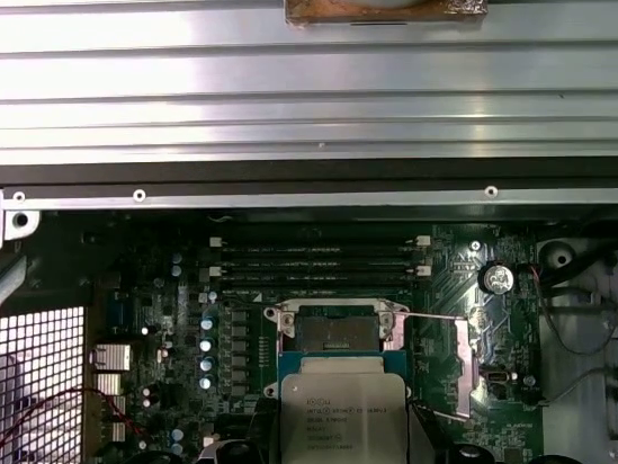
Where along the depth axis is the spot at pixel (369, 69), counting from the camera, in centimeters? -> The camera is 35.2 cm from the spot at pixel (369, 69).
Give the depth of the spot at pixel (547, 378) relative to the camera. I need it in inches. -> I'd estimate 12.5 in.
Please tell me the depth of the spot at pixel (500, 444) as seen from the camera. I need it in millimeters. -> Roughly 304 mm.
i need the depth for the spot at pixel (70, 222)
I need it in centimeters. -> Estimated at 22.4 cm.
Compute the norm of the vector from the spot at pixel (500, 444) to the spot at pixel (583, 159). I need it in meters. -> Close to 0.223 m.
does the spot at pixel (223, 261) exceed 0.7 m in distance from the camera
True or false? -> False.
